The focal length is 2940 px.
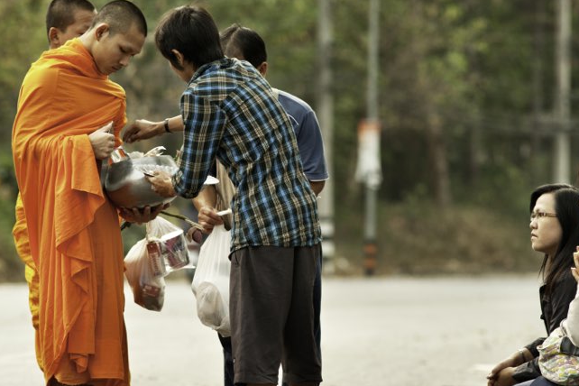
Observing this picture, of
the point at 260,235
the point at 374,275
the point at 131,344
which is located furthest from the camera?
the point at 374,275

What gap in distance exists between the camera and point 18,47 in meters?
54.9

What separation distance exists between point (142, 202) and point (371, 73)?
51477mm

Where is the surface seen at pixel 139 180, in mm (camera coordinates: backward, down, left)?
(-13027, -54, 664)

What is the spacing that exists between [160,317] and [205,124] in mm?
20042

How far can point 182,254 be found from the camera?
45.8ft

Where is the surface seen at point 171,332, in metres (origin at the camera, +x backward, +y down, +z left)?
(-28.61, 1.35, 1.14)

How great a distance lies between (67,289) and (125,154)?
0.97 metres

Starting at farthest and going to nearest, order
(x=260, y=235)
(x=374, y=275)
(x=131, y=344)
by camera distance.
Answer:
1. (x=374, y=275)
2. (x=131, y=344)
3. (x=260, y=235)

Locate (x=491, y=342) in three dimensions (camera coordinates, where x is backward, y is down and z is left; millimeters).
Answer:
(-28394, 1442, -1957)

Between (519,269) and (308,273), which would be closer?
(308,273)

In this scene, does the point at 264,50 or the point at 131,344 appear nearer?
the point at 264,50

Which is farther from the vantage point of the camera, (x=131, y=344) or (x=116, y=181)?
(x=131, y=344)

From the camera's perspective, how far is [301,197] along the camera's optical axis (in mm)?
12751

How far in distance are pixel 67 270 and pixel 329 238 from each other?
48.4m

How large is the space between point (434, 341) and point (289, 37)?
47.6 m

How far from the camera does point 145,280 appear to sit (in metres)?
13.9

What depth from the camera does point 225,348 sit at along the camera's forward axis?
48.2ft

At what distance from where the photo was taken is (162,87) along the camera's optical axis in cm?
6943

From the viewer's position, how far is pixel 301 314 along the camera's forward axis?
1287 cm

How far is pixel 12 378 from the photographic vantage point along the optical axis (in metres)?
20.3

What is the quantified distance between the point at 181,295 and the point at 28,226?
92.8 feet

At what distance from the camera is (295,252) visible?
42.0 ft
